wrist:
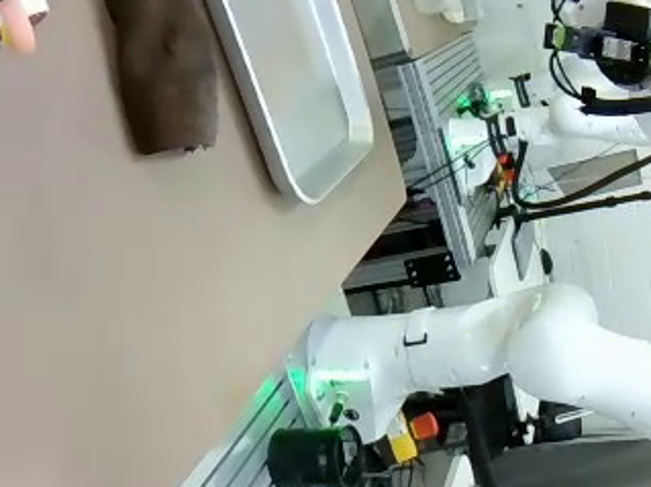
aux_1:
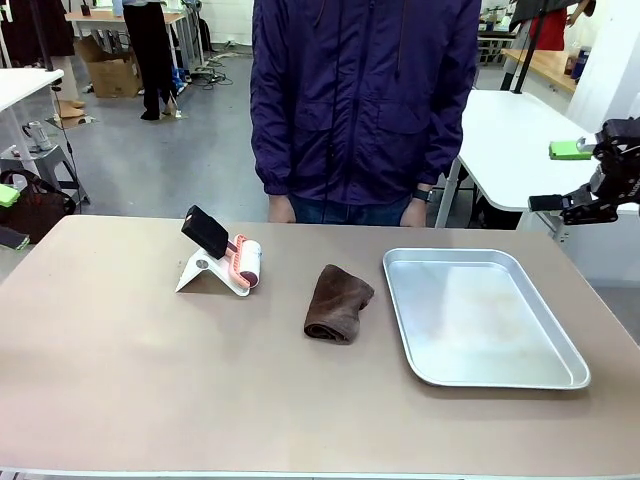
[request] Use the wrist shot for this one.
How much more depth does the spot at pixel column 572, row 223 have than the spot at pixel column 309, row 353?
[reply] About 264.9 centimeters
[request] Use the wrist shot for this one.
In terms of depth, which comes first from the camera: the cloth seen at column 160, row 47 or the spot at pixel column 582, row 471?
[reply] The cloth seen at column 160, row 47
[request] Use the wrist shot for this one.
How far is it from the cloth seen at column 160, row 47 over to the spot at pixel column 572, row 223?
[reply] About 340.6 centimeters
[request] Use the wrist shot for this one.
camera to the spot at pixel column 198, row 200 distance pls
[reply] About 60.8 centimeters
